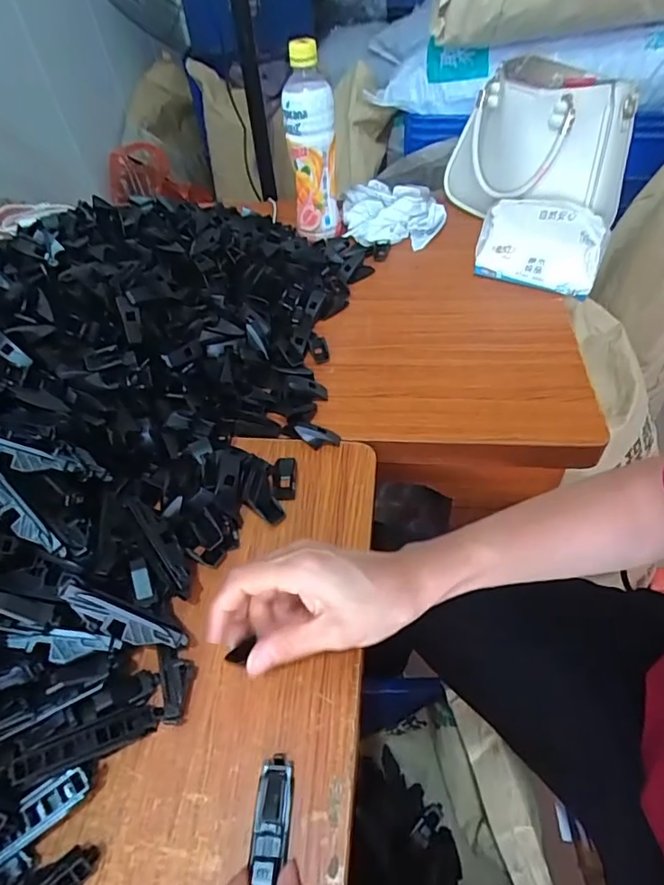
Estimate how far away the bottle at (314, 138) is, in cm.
64.5
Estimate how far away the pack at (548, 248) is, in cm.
60.6
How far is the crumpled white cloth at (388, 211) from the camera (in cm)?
72.1
